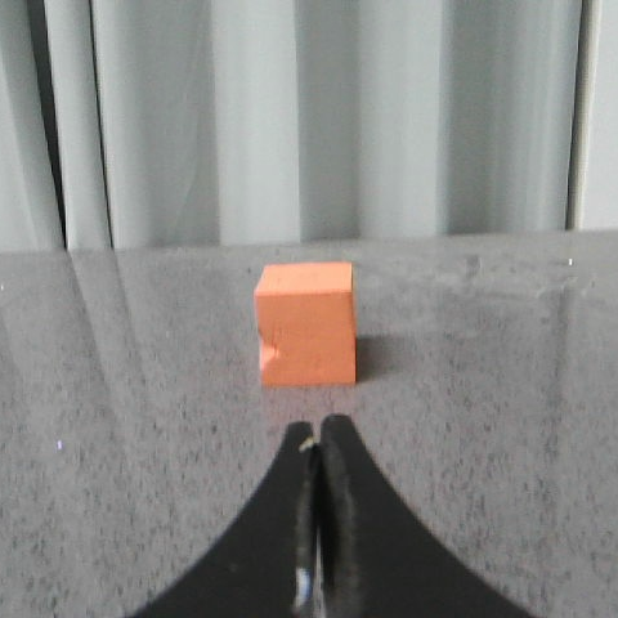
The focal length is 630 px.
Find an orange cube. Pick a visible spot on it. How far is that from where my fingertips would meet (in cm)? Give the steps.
Where the fingertips would meet: at (332, 468), depth ~ 11.7 cm
Orange cube: at (304, 308), depth ~ 37.7 cm
Ahead = object depth - fingertip depth = 37.7 - 11.7 = 26.0 cm
Right of the fingertips ~ -1.0 cm
Down from the fingertips ~ -2.3 cm
Distance = sqrt(ahead**2 + right**2 + down**2) = sqrt(26.0**2 + (-1.0)**2 + (-2.3)**2) = 26.1 cm
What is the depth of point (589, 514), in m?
0.268
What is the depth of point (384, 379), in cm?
39.9
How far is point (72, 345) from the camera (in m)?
0.480
